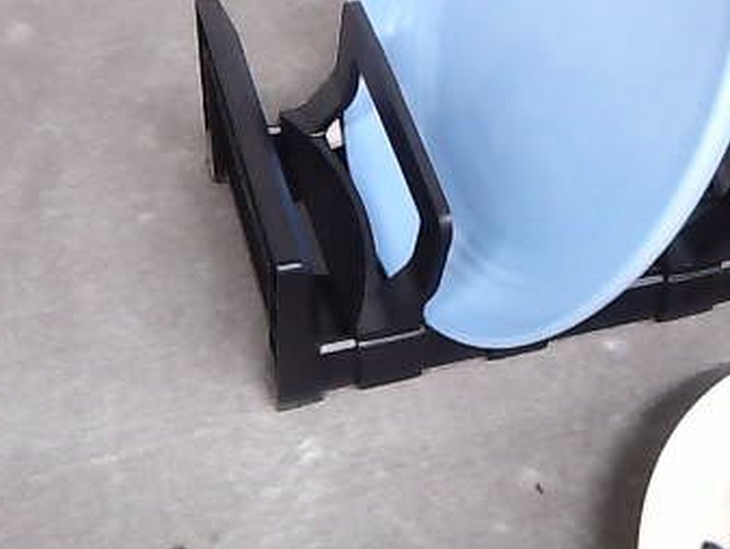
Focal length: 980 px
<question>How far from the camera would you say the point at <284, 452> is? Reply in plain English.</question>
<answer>The distance between the lens and the point at <284, 452> is 33.7 cm.</answer>
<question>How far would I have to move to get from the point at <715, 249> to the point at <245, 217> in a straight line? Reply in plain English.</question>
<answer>The 3D distance between the point at <715, 249> and the point at <245, 217> comes to 18.0 cm.</answer>
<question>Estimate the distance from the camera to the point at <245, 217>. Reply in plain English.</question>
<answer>The point at <245, 217> lies at roughly 38.3 cm from the camera.</answer>
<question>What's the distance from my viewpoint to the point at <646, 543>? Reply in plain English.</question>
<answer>From where the picture was taken, the point at <646, 543> is about 30.1 cm away.</answer>
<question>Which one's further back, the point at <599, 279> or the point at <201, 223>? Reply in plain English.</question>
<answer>When the point at <599, 279> and the point at <201, 223> are compared by camera distance, the farther is the point at <201, 223>.</answer>
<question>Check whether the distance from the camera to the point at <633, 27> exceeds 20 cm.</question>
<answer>yes</answer>
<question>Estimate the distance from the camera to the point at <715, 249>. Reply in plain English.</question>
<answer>The distance between the camera and the point at <715, 249> comes out to 36.4 cm.</answer>
